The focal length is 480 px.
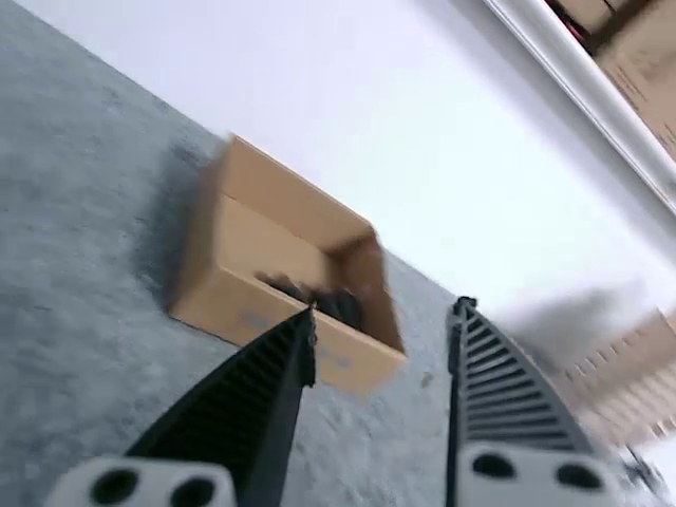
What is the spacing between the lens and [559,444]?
8.6cm

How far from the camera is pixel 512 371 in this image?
0.347 ft

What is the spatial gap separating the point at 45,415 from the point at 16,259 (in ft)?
0.27

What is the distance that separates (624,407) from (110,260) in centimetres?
56.5

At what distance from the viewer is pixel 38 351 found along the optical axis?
0.21 metres

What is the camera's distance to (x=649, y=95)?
47.0 centimetres

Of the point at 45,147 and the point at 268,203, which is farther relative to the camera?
the point at 268,203

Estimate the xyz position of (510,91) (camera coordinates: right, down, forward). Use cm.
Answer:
(15.9, -14.9, 44.2)

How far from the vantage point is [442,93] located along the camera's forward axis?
44.0cm

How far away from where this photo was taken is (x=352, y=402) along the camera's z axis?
1.111ft

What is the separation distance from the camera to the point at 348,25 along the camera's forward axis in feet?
1.31

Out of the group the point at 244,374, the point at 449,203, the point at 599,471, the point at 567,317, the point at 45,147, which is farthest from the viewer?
the point at 567,317

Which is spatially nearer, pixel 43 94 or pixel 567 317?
pixel 43 94

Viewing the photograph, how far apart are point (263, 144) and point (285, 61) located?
80 millimetres

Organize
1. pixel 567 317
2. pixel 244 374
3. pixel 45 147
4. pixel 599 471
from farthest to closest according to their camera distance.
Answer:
pixel 567 317
pixel 45 147
pixel 244 374
pixel 599 471

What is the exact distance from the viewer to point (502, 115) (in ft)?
1.50

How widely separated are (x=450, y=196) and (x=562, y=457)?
0.44m

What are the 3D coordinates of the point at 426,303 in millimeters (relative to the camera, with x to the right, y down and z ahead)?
(99, 58, 541)

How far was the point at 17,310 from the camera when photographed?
219 mm

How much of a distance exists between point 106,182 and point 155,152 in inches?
2.66

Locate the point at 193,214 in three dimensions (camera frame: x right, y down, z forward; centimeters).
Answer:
(-10.3, -2.7, 34.1)

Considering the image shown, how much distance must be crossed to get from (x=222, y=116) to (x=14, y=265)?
25.2cm

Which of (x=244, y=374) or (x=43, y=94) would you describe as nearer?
(x=244, y=374)
